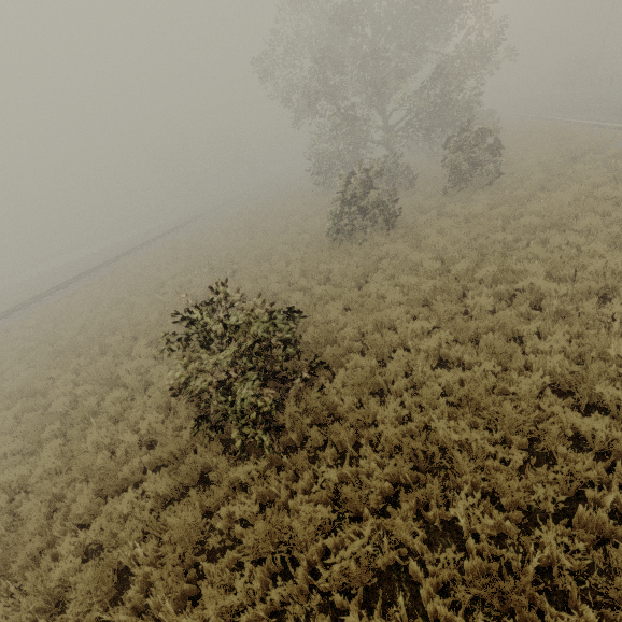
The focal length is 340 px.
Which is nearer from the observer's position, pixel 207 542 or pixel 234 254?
pixel 207 542

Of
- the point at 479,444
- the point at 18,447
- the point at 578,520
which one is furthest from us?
the point at 18,447

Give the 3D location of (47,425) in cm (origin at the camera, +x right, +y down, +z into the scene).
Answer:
(-692, 301, 887)

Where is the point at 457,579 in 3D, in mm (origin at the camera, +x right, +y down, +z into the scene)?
(1695, 3101, 3976)

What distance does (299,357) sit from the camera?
307 inches

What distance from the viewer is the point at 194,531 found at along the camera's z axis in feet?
17.6

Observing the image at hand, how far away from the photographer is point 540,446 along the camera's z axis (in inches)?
192

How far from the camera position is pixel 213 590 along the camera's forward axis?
4231 mm

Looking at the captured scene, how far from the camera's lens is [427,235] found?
13.6 meters

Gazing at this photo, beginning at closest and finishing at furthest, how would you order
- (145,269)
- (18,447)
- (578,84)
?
1. (18,447)
2. (145,269)
3. (578,84)

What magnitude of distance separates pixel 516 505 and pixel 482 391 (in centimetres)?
169

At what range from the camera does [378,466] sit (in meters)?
5.10

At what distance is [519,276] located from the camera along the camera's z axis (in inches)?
341

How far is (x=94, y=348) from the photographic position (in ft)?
44.1

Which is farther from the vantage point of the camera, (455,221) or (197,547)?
(455,221)

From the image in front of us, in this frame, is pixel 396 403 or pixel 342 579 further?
pixel 396 403

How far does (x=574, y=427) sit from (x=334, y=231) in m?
12.3

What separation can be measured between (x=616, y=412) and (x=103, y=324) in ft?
62.4

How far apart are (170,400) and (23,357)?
36.2ft

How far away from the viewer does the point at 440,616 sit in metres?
3.32

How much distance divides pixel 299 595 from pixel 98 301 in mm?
19779
